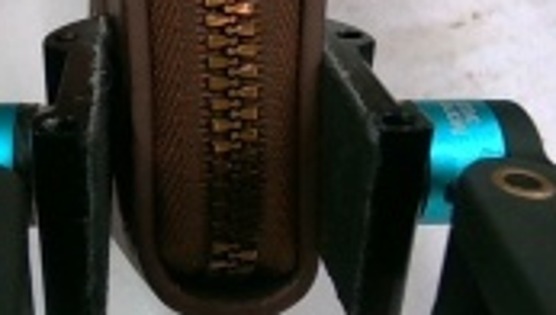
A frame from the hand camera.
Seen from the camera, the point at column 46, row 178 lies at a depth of 8 centimeters.
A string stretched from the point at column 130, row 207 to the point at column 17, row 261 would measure 4 centimeters.
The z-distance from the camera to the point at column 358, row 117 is 9 centimeters.
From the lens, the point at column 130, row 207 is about 10 centimeters away.
